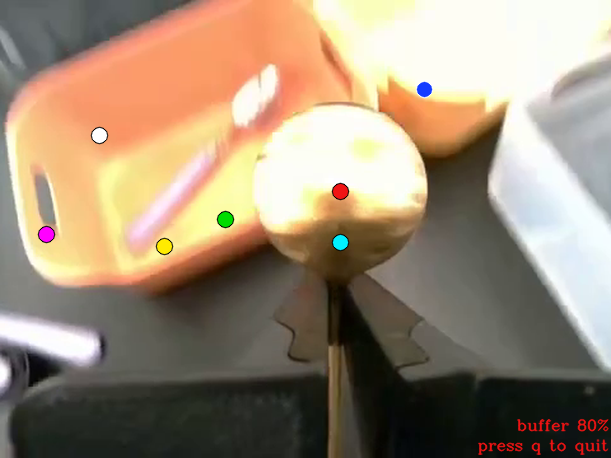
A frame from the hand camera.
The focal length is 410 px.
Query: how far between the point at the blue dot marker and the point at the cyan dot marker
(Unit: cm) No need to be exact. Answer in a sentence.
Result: The straight-line distance between the point at the blue dot marker and the point at the cyan dot marker is 16 cm.
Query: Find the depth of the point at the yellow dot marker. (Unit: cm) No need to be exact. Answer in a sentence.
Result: In this image, the depth of the point at the yellow dot marker is roughly 29 cm.
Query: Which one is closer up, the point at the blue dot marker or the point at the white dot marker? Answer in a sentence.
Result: Of the point at the blue dot marker and the point at the white dot marker, the shallower in depth is the point at the blue dot marker.
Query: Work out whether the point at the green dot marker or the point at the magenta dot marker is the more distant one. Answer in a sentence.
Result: Comparing the point at the green dot marker with the point at the magenta dot marker, the object at greater depth is the point at the green dot marker.
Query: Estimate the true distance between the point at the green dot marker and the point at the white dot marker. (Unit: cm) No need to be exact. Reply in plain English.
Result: Straight-line distance, the point at the green dot marker to the point at the white dot marker: 11 cm.
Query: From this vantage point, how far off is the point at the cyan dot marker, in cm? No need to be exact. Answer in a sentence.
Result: The camera is separated from the point at the cyan dot marker by 9 cm.
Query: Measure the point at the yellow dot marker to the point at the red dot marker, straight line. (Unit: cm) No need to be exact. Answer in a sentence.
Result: The vector from the point at the yellow dot marker to the point at the red dot marker has a length of 23 cm.
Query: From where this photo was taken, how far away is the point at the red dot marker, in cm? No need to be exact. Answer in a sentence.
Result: The point at the red dot marker sits 9 cm from the camera.
